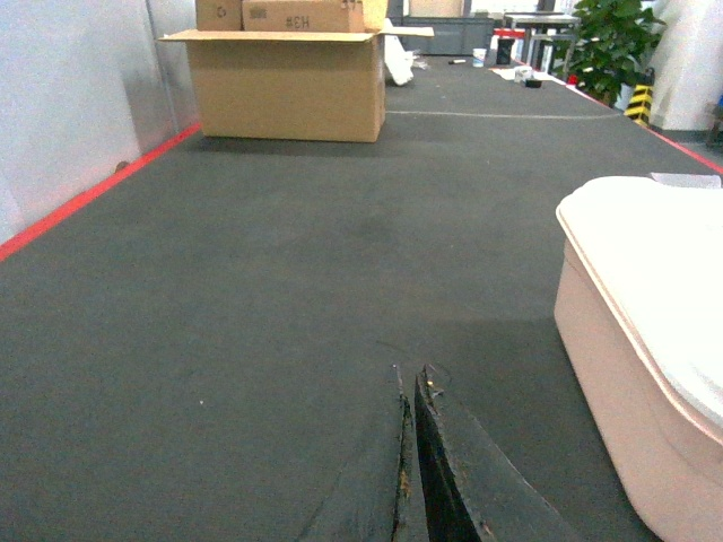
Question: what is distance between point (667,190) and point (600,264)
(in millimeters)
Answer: That's roughly 154 millimeters.

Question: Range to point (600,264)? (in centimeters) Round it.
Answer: The depth is 35 centimeters.

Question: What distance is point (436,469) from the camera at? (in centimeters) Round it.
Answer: 7 centimeters from the camera.

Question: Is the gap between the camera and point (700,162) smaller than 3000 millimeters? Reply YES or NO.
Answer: YES.

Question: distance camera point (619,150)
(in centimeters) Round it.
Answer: Somewhere near 113 centimeters.

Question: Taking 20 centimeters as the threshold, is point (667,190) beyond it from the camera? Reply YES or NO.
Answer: YES.

